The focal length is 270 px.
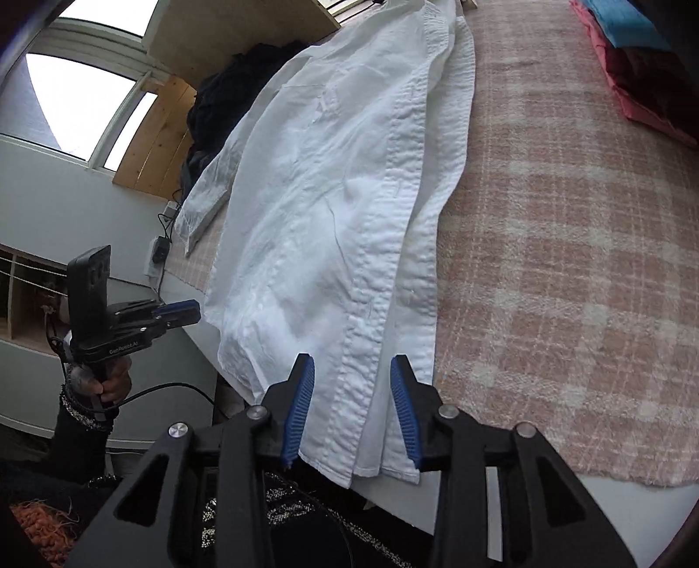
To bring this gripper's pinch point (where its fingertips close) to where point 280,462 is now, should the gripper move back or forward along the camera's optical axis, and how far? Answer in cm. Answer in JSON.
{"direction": "back", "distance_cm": 6.5}

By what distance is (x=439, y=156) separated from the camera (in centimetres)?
15.0

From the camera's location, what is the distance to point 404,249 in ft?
0.47

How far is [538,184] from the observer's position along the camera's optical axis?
0.11 metres

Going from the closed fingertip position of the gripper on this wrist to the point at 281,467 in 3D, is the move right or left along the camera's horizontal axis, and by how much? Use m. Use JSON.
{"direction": "left", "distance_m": 0.021}

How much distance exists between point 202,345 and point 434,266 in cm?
33.8

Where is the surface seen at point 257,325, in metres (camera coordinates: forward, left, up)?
(0.193, 0.069, -0.025)

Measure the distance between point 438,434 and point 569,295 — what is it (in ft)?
0.29

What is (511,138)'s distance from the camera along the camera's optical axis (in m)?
0.12

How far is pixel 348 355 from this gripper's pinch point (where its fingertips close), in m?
0.02

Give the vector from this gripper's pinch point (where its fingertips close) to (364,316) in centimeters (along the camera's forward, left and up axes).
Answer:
(2.2, -0.7, 2.3)

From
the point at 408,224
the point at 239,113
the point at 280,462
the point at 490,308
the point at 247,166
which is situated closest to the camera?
the point at 280,462

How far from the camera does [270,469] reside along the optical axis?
0.212ft

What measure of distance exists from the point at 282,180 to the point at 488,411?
246 millimetres

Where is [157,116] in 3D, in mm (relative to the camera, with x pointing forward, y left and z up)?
(567, 641, 586)

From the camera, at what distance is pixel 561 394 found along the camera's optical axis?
3.41 inches

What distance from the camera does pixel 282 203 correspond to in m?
0.22

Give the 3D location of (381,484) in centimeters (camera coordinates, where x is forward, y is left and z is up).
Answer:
(13.4, -2.0, -11.9)

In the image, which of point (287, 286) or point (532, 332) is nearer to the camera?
point (532, 332)

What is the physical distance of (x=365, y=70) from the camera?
0.19m

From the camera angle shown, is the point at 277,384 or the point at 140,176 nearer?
the point at 277,384

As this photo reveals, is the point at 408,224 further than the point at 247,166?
No

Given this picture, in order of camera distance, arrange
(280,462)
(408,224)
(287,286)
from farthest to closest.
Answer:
(287,286) > (408,224) > (280,462)

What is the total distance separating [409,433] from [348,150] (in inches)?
7.40

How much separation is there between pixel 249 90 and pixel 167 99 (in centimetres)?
51.9

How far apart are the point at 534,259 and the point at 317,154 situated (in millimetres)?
189

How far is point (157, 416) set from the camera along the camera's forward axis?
0.79 meters
